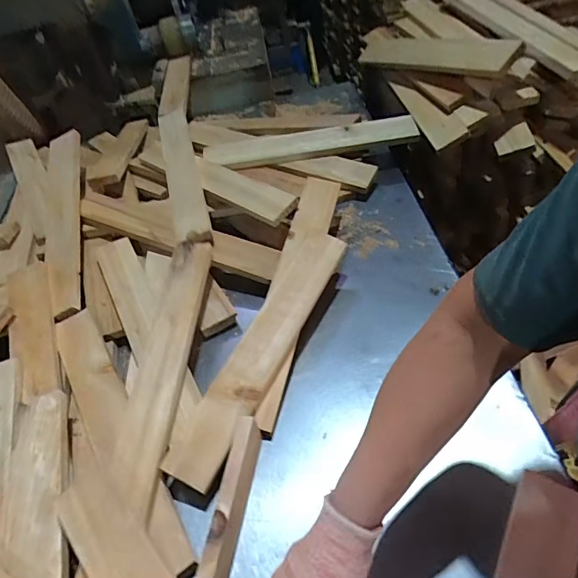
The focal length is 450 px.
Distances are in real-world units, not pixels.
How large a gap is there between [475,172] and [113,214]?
79.9 centimetres

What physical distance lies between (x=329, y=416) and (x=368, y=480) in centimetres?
26.4

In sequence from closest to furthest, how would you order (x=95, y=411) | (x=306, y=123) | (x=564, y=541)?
(x=564, y=541)
(x=95, y=411)
(x=306, y=123)

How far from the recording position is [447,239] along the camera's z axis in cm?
133.7

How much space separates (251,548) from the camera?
55.8 cm

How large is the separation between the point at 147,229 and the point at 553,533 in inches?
32.56

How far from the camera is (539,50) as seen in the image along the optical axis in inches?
35.12

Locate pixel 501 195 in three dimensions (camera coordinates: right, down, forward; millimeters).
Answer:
(473, -209, 996)

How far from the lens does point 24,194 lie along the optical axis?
1.081m

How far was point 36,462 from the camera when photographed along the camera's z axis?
0.606 meters

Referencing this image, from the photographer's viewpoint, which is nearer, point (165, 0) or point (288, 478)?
point (288, 478)

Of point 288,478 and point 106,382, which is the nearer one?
point 288,478

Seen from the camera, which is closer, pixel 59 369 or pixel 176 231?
pixel 59 369

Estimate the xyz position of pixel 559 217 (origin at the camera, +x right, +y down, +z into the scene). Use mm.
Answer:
(178, -47, 295)

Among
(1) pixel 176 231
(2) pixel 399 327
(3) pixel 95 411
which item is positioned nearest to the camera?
(3) pixel 95 411

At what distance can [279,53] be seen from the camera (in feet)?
8.013

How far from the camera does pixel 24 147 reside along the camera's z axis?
132.7 cm

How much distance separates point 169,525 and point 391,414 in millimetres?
335

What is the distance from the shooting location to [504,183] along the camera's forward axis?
980mm

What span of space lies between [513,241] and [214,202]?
770 mm

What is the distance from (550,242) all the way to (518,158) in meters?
0.751

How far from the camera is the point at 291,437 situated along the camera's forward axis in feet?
2.130

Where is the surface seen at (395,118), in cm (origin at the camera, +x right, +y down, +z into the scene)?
(24.7, -39.6, 104.0)
